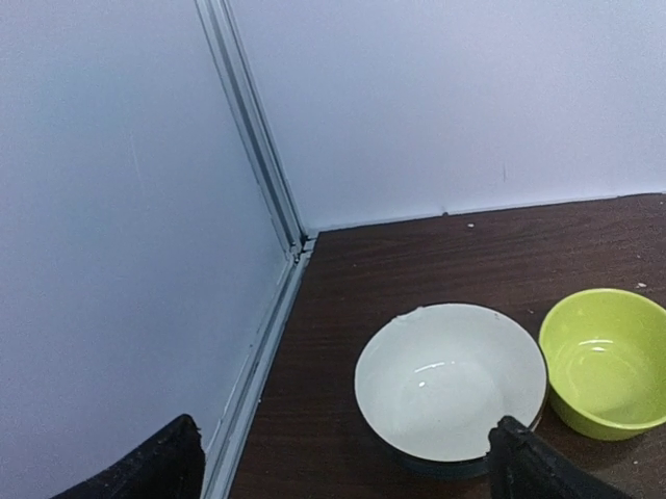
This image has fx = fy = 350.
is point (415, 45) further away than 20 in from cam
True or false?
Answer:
False
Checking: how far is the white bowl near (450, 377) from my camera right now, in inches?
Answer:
8.7 in
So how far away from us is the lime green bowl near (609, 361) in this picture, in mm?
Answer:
200 mm
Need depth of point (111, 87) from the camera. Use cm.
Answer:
21.4 cm
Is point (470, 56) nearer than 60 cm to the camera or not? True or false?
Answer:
True
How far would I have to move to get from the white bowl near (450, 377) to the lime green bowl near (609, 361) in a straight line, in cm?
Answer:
12.6 cm
